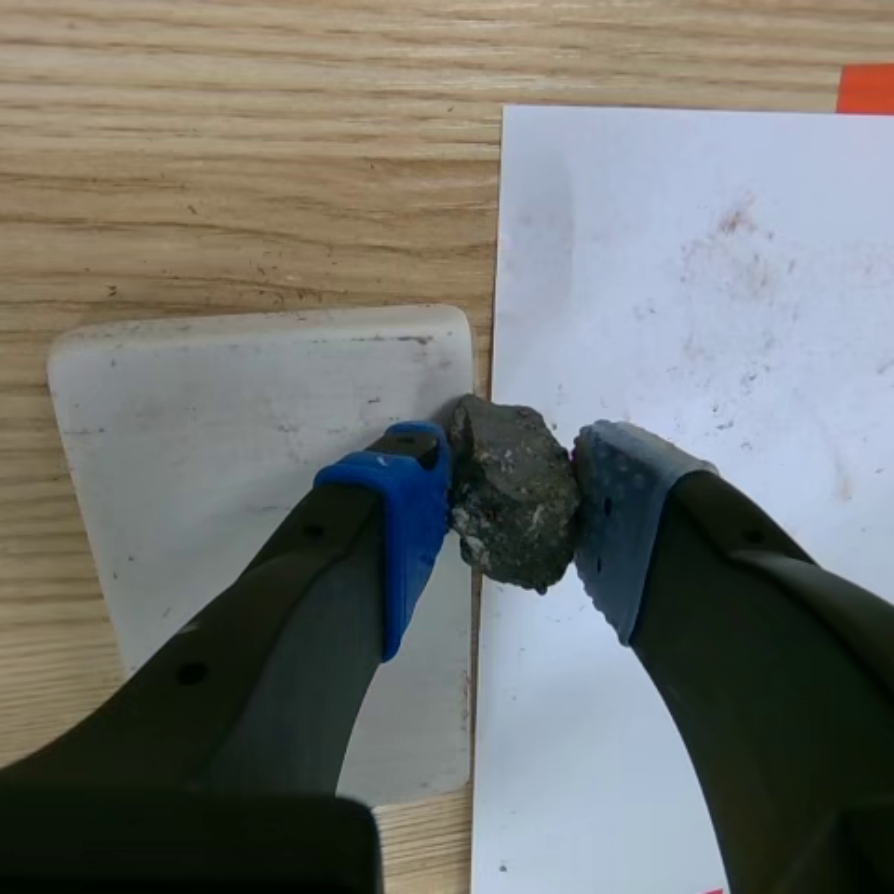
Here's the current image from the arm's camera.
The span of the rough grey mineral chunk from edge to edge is 2.3 centimetres.
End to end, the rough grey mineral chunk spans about 3.4 centimetres.
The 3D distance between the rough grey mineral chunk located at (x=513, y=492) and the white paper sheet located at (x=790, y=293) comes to 6.5 centimetres.
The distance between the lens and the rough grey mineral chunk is 12.9 centimetres.
